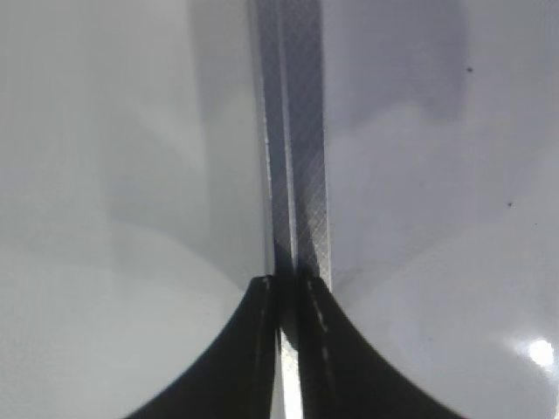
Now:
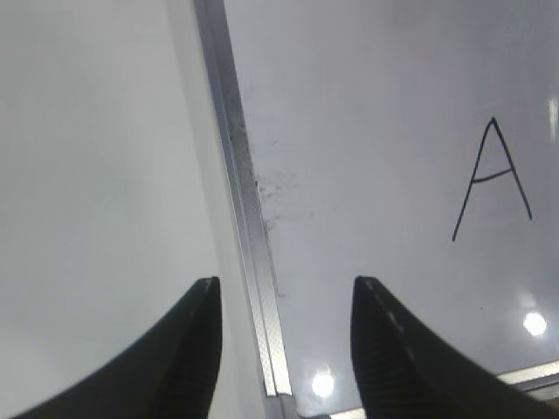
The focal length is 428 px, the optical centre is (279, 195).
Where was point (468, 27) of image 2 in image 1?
out of view
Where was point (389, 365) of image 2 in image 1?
on the gripper
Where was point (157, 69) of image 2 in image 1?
[151, 200]
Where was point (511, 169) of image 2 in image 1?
out of view
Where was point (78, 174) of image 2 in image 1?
out of view
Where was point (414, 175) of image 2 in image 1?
out of view
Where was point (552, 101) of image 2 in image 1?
out of view
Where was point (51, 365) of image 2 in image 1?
out of view
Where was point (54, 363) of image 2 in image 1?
out of view
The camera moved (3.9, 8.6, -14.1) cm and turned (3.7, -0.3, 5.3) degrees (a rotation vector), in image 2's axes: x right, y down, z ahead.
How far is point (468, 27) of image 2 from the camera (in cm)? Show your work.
Same point in image 1: out of view, so can't triangulate
Depth by eye ≈ 27.5 cm
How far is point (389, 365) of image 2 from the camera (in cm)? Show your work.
Same point in image 1: it moves with the camera, so can't triangulate
Depth by eye ≈ 8.7 cm
